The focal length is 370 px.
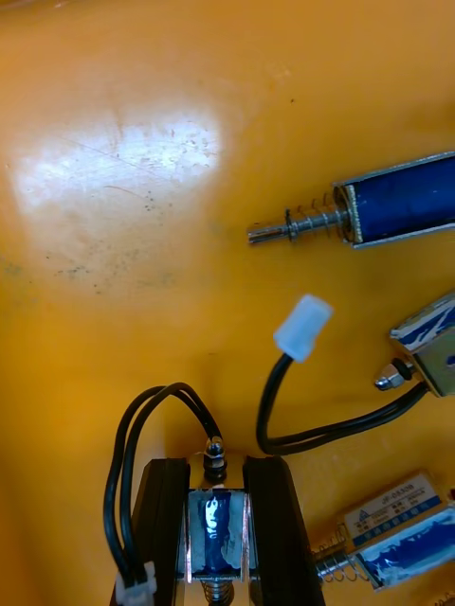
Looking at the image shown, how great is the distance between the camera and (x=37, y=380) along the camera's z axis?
0.352ft

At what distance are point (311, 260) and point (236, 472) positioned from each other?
0.196 ft

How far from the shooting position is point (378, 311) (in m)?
0.09

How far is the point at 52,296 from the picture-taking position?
10.1cm

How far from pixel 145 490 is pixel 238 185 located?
76mm

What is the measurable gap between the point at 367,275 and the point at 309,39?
55mm

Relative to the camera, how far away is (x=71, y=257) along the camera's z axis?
0.10m

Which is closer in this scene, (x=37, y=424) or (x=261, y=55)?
(x=261, y=55)

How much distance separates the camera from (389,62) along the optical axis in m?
0.08

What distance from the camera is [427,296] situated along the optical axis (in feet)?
0.30

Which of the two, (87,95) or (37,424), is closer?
(87,95)

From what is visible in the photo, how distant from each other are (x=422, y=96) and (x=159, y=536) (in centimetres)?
11.0

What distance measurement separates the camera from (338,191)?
0.08m

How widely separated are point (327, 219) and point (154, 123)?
4.6cm

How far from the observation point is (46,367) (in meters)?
0.11

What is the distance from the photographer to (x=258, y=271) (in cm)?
9.4

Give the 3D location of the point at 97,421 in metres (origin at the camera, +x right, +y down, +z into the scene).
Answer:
(-0.035, 0.037, 0.108)

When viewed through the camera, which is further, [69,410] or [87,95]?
[69,410]

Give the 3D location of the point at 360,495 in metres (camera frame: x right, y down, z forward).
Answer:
(0.041, 0.058, 0.106)

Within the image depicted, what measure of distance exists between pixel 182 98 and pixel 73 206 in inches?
1.49

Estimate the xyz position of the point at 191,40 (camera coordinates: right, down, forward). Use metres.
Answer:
(-0.006, -0.057, 0.083)
